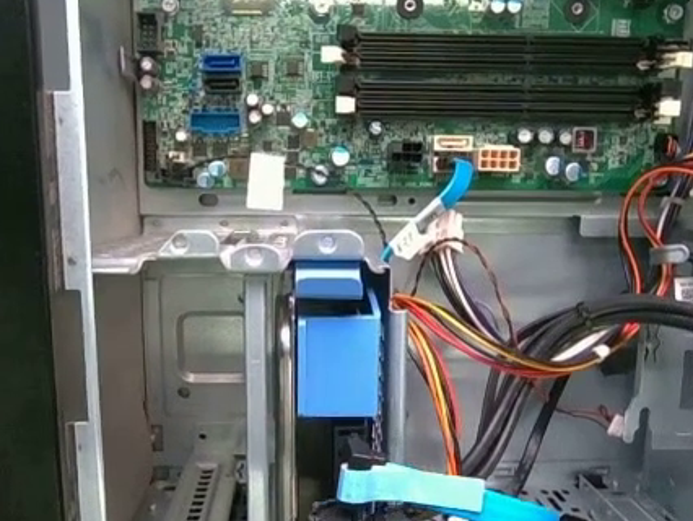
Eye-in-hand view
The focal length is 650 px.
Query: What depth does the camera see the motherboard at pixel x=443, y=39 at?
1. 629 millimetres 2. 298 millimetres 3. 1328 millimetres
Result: 2
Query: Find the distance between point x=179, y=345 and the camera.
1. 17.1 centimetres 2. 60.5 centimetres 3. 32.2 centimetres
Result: 3
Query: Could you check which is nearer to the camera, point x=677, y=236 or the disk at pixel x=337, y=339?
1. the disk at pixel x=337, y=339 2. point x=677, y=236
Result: 1
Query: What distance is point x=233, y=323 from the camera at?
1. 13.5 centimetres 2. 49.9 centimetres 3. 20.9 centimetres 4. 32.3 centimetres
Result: 4
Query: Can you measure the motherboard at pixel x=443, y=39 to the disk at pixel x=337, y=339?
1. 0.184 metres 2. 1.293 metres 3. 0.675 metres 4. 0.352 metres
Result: 1
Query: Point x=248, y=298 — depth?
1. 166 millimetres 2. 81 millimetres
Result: 1
